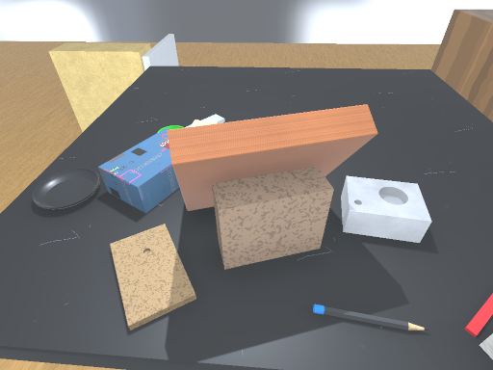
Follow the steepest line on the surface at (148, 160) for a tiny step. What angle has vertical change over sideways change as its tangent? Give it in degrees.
0 deg

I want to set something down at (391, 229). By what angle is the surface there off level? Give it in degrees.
90 deg

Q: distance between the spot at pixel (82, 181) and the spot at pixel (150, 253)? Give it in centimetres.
19.8 cm

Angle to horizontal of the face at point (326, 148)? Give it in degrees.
56 deg

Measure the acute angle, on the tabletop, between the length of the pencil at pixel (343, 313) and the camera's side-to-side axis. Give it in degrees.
12 deg

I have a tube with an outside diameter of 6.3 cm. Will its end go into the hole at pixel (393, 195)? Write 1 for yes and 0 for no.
0

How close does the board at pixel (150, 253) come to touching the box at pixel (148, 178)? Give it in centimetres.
3.8 cm

